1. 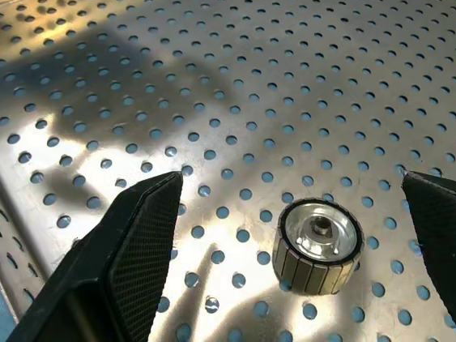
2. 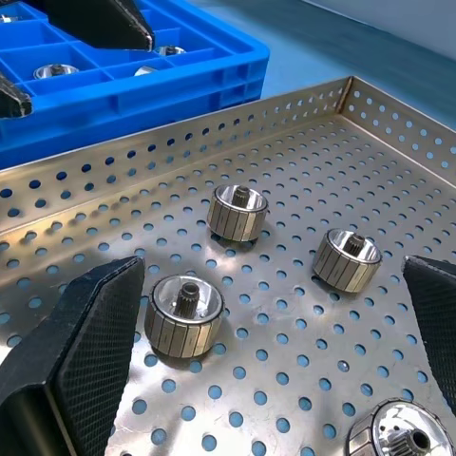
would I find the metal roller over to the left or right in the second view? right
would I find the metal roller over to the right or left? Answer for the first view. right
